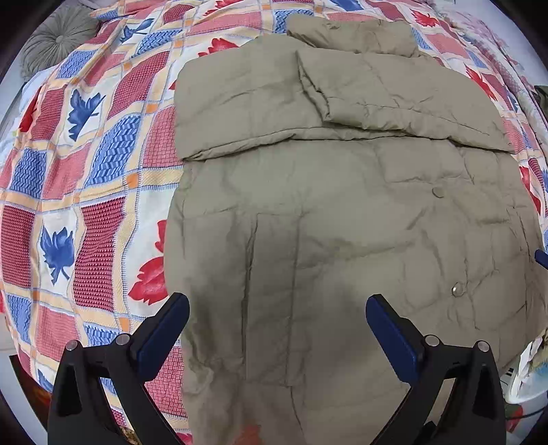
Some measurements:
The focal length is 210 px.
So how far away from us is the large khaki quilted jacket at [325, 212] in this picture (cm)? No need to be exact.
~17 cm

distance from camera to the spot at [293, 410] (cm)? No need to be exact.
~14 cm

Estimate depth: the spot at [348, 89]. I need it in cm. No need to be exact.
~18 cm

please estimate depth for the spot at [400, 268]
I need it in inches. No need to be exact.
~6 in

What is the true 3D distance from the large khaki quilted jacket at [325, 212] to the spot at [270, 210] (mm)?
~46 mm

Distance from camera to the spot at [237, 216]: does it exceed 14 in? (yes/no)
no

